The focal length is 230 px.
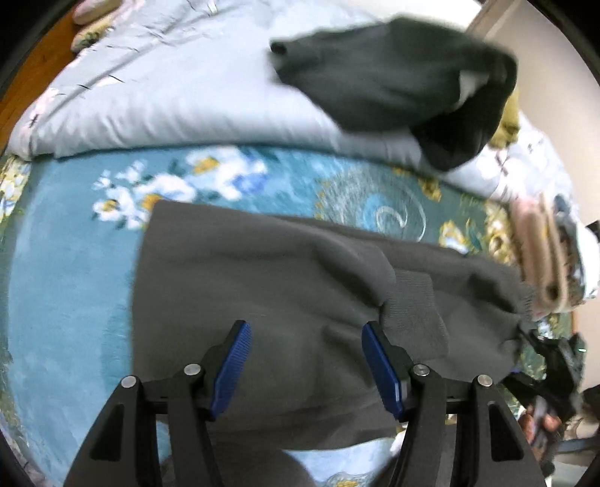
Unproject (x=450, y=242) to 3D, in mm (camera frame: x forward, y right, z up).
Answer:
(265, 199, 27)

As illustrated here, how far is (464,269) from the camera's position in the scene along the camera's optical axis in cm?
19.5

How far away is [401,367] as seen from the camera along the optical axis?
2.95 inches

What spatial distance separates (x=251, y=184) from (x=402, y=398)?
23.1cm

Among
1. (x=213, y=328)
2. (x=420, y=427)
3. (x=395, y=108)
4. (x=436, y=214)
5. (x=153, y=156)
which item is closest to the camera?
(x=420, y=427)

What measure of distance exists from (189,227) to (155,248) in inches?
1.52

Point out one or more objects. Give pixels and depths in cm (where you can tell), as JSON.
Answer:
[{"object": "black garment", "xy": [405, 78], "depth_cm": 18.0}, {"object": "pale blue duvet", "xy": [157, 97], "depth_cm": 18.8}, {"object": "ribbed cuff", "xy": [412, 318]}, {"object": "floral bedspread", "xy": [67, 270]}]

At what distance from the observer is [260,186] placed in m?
0.234

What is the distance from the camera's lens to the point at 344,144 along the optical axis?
0.242 metres

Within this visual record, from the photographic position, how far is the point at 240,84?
0.221 m

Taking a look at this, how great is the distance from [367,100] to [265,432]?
1.100ft

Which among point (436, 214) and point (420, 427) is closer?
point (420, 427)

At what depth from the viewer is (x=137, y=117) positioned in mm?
184

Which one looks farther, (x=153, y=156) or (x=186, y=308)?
(x=153, y=156)

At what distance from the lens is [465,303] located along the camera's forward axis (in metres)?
0.205

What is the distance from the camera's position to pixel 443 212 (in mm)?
276

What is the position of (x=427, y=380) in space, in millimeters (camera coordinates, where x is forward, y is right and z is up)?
(65, 44, -42)
